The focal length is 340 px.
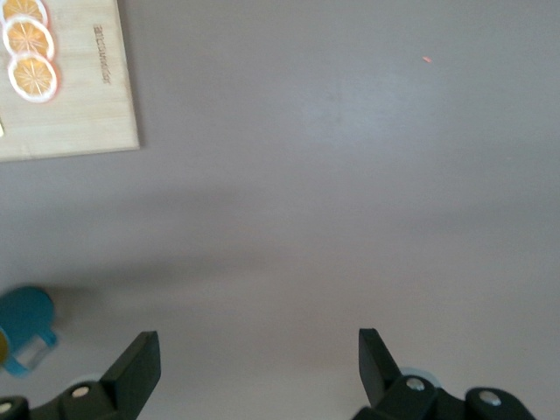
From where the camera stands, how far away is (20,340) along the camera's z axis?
42.8 centimetres

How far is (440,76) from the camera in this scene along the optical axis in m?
0.476

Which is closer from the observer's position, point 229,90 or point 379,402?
point 379,402

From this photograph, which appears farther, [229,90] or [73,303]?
[73,303]

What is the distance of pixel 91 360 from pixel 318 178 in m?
0.448

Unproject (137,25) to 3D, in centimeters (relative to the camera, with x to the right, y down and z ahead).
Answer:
(-18.9, -24.3, 43.9)

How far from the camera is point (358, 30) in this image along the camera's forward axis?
457 mm

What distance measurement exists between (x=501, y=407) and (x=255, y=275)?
0.438 m

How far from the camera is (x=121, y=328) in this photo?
516mm

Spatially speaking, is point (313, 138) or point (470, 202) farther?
point (470, 202)

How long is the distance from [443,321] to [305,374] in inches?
9.47

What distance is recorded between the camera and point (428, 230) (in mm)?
518

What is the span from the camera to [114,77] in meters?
0.437

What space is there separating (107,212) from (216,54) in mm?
268

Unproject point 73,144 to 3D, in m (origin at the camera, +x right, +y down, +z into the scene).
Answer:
(-0.281, -0.090, 0.451)

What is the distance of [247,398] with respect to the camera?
552 millimetres

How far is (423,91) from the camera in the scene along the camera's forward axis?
0.478 m

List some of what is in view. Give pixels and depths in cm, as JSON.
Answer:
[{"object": "cup", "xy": [25, 331], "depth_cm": 43.9}]
